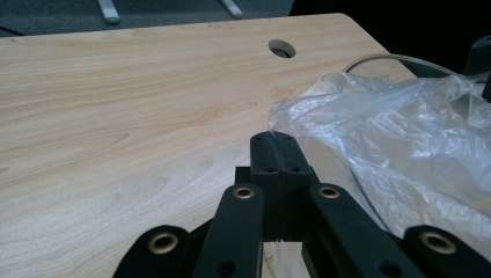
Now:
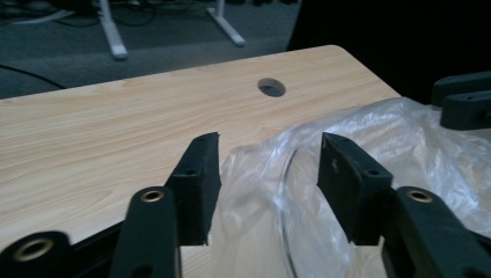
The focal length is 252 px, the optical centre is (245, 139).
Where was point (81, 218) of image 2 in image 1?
[100, 157]
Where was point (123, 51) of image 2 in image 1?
[115, 15]
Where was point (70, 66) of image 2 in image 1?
[57, 27]
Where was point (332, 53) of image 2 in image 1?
[340, 21]
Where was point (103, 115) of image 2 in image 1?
[115, 61]
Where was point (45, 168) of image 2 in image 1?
[60, 108]
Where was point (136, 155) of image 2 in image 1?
[151, 102]
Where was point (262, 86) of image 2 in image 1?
[271, 47]
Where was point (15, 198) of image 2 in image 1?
[32, 135]
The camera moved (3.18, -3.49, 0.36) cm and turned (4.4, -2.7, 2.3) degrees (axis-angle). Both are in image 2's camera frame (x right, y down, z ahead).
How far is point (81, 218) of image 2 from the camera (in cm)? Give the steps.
Match in image 1: (100, 157)
Lens distortion: small
With the camera's turn undone = (100, 157) rotated by (-4.4, 2.7, -2.3) degrees = (115, 181)
Disparity in y = 181 − 218 = -37 px
Pixels from centre = 181 − 139 = 42 px
Depth = (focal length × move down − pixels from centre × move ahead) / disparity = (252 × (-3.49) − 42 × 0.36) / (-37) = (-879.48 − 15.12) / (-37) = -894.6 / (-37) = 24.2 cm
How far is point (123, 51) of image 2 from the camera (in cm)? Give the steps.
Match in image 1: (115, 15)
Lens distortion: small
With the camera's turn undone = (115, 15) rotated by (-4.4, 2.7, -2.3) degrees = (129, 45)
Disparity in x = 129 − 123 = 6 px, too small to triangulate
Estimated depth ≈ 136.5 cm
